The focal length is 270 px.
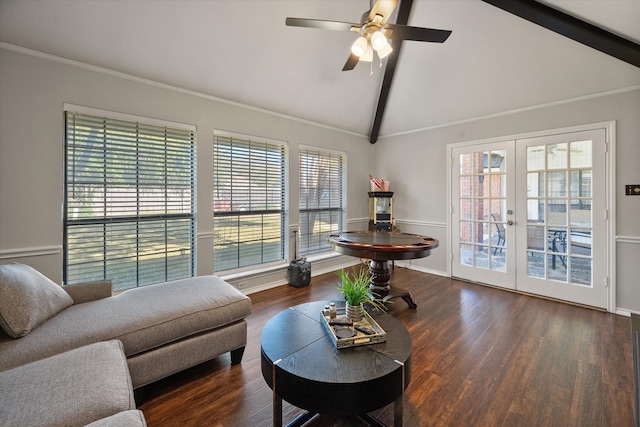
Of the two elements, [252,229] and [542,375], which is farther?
[252,229]

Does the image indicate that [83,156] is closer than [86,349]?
No

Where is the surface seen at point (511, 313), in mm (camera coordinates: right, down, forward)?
(2185, 1141, 3082)

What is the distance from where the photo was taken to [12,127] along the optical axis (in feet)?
7.29

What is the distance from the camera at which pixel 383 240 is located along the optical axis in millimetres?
3156

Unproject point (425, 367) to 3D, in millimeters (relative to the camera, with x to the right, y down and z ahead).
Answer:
(815, 1190, 2088)

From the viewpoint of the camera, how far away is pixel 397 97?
441 centimetres

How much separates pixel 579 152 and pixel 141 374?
4.90 metres

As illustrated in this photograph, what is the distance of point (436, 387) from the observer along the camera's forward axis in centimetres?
186

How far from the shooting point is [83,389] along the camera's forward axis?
3.64 feet

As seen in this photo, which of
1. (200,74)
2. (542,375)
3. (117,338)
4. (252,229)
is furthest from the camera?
(252,229)

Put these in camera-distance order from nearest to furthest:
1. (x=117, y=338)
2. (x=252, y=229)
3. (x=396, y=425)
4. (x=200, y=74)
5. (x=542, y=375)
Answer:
1. (x=396, y=425)
2. (x=117, y=338)
3. (x=542, y=375)
4. (x=200, y=74)
5. (x=252, y=229)

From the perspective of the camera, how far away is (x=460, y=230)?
171 inches

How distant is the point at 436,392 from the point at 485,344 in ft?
3.04

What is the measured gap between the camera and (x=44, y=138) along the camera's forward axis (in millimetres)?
2352

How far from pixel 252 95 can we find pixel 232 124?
0.46m

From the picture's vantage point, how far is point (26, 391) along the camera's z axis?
109 cm

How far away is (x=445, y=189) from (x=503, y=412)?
11.1 ft

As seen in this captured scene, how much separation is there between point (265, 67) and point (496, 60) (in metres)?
2.86

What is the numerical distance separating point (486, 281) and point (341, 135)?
10.9 feet

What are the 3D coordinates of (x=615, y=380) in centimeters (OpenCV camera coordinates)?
(212, 120, 193)

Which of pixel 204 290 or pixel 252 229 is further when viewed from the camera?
pixel 252 229

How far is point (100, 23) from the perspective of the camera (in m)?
2.33
